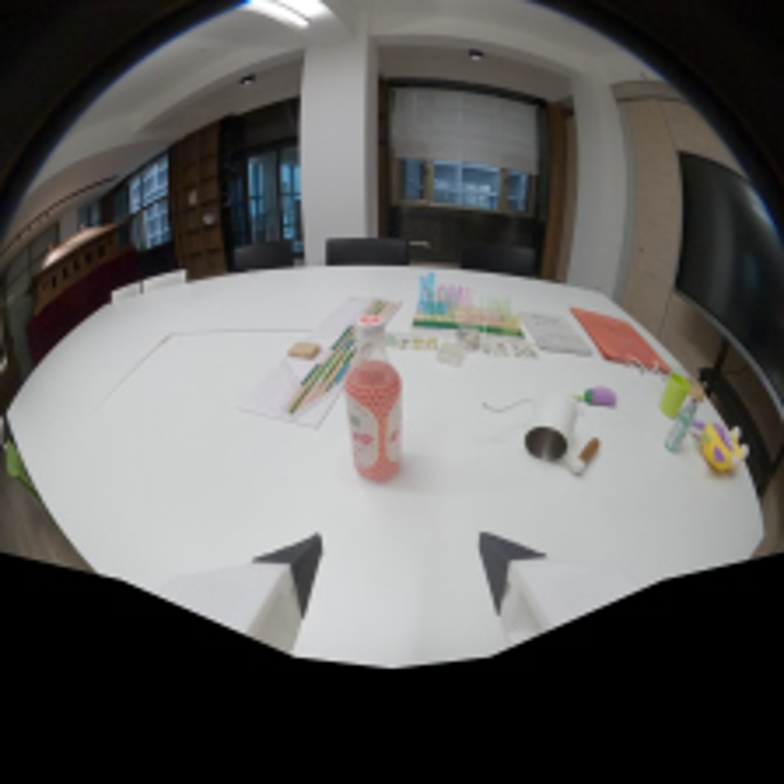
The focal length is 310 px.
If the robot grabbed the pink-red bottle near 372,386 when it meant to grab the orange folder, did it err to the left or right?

left

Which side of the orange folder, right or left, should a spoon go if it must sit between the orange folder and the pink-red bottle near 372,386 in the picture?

left

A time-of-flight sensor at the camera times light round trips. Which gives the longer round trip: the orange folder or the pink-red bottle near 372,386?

the orange folder

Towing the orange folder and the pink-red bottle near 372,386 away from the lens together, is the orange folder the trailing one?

no

